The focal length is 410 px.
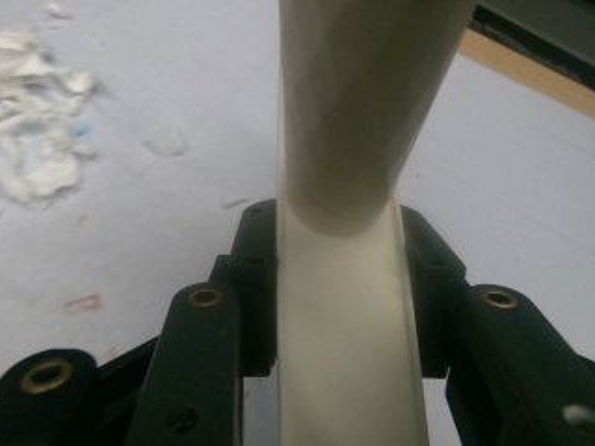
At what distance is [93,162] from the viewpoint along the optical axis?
0.716ft

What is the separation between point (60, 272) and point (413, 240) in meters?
0.164

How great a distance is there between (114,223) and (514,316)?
0.187 m

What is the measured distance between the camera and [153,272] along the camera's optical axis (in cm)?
19.3

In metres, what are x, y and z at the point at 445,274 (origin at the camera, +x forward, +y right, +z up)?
(0.079, 0.029, -0.010)

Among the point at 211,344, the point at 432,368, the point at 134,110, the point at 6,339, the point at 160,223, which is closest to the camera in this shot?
the point at 211,344

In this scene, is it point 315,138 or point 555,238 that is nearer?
point 315,138

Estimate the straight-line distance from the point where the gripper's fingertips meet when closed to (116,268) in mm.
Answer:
123

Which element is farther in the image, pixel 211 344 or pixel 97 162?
pixel 97 162

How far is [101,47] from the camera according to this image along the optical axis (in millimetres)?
268

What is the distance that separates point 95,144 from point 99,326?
0.106 m

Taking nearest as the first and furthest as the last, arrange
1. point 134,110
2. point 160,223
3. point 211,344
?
point 211,344 < point 160,223 < point 134,110

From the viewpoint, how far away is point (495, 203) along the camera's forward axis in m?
0.270

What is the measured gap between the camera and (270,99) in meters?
0.276

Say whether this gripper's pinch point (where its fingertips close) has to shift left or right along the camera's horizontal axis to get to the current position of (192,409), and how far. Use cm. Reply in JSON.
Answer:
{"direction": "left", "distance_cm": 2.1}

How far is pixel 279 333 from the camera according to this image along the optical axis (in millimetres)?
79

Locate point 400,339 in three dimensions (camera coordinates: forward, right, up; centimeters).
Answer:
(7.8, 2.0, -2.2)

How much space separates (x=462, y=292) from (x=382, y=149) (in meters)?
0.031

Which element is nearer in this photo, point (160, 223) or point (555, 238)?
point (160, 223)

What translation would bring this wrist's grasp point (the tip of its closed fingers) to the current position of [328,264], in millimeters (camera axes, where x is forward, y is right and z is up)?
(-24, -1, -3)

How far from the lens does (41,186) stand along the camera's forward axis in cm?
20.3

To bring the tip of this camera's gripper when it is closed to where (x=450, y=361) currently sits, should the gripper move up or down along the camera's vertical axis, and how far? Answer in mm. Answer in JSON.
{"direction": "down", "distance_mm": 20}

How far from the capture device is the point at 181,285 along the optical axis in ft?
0.632

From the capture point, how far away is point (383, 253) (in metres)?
0.090

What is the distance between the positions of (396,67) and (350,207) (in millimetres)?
34

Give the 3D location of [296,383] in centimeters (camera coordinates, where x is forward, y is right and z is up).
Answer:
(7.3, 0.0, -2.9)

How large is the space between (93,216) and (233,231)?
70 millimetres
